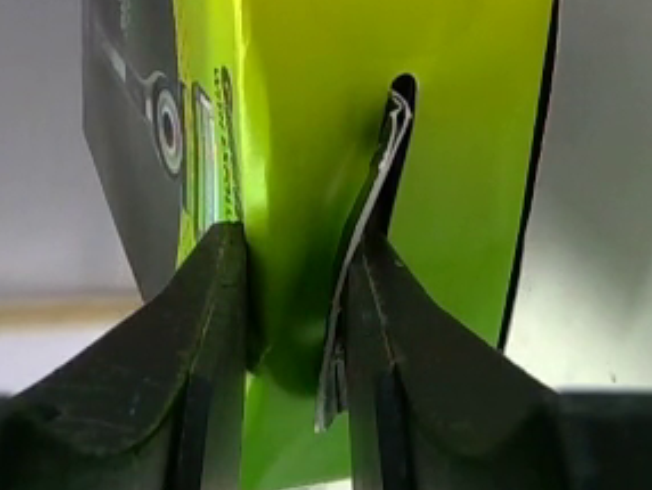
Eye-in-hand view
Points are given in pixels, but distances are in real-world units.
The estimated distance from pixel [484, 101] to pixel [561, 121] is 9.2 centimetres.
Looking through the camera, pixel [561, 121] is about 21.7 centimetres away.
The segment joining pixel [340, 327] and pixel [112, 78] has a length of 12.3 centimetres.
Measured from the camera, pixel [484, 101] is 13.3 centimetres away.
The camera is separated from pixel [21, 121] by 42.3 centimetres.
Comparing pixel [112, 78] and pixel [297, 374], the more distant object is pixel [112, 78].
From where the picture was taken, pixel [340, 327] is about 13.3 centimetres away.
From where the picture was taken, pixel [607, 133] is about 20.2 centimetres away.
